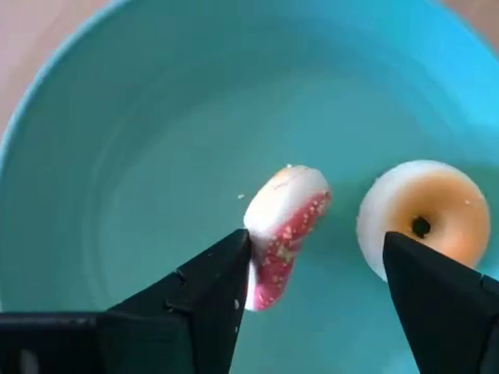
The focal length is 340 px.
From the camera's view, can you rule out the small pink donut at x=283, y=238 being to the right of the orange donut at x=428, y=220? yes
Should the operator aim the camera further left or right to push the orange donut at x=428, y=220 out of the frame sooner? left
